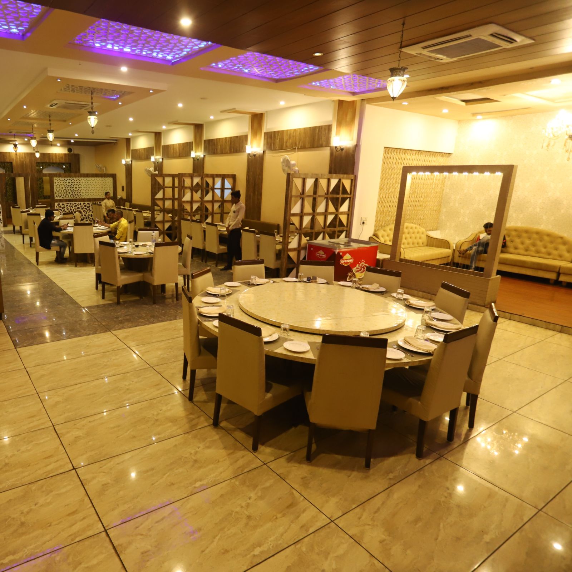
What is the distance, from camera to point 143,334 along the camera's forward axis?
4.85 meters

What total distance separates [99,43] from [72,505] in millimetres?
4898

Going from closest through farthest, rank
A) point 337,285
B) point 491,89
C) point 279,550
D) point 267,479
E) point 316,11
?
point 279,550 < point 267,479 < point 316,11 < point 337,285 < point 491,89

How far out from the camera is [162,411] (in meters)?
3.30

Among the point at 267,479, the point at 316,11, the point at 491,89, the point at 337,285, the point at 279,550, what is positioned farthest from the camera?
the point at 491,89

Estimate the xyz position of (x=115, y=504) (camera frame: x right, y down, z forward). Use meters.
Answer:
(-0.95, 1.22, 2.36)

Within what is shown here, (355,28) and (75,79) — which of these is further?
(75,79)

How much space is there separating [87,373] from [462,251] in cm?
653

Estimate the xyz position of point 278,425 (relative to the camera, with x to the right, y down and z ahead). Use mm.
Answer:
(-55, 1053, 3201)

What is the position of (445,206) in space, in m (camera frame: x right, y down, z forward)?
(3.73, -1.87, 9.92)

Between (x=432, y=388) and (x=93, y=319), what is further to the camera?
(x=93, y=319)

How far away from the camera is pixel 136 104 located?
9.24m

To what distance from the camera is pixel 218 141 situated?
454 inches

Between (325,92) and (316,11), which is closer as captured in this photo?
(316,11)

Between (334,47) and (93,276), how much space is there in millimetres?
5656

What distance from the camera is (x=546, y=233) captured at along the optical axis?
8.27 metres

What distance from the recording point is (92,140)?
19125mm

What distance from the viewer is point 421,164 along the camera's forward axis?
30.3 feet

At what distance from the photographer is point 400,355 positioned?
9.20ft

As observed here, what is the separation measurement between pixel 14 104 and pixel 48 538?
958cm

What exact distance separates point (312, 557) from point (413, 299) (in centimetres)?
265

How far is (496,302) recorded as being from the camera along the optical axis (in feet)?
21.9

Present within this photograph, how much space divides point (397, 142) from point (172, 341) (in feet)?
20.1
